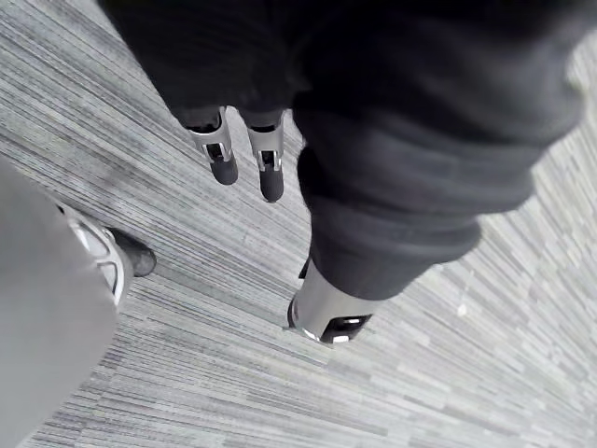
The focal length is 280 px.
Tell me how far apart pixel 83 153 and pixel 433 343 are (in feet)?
2.837

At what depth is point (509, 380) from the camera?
1.017 metres

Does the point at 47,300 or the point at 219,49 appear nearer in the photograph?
the point at 219,49

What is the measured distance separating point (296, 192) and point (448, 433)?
87.5cm

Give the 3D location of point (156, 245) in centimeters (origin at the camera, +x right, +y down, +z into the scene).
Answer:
(-22.2, 1.8, 41.9)

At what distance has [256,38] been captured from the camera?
6.3 centimetres

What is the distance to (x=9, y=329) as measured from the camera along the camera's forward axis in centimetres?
14.2

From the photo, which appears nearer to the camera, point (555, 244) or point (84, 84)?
point (84, 84)

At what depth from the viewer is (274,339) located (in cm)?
52.9

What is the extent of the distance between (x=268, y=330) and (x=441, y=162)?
0.506m

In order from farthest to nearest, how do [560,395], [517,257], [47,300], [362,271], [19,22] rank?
[560,395] → [517,257] → [19,22] → [47,300] → [362,271]

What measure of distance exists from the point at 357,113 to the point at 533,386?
1.541 metres

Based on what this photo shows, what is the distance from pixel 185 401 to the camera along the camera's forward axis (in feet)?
1.496

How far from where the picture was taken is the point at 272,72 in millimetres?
76

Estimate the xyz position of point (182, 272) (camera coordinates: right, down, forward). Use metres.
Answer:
(-0.192, 0.060, 0.440)

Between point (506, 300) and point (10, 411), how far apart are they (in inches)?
46.29

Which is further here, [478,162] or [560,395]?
[560,395]

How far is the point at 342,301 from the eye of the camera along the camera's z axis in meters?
0.110

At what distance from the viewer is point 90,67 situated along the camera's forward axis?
1.194 feet

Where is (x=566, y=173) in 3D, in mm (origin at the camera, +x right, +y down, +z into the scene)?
(1064, -247, 1136)

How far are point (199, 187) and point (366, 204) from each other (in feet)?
1.385

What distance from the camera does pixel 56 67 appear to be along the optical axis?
1.139 ft

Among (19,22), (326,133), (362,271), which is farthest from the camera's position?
(19,22)
